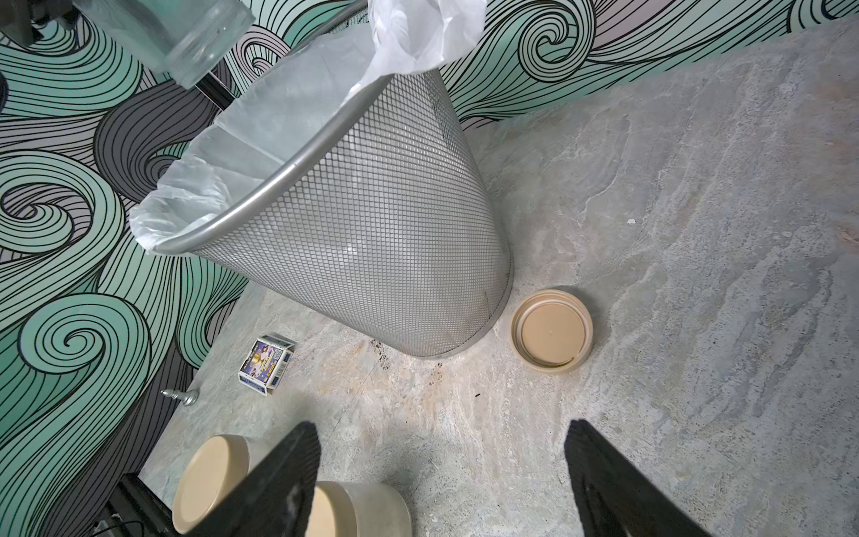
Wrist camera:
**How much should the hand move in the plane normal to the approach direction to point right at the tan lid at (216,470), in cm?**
23.1 cm left, then 22.8 cm down

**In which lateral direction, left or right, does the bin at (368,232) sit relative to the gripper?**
left

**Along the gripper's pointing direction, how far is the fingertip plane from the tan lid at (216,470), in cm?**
12.6 cm

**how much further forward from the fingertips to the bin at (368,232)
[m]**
0.125 m

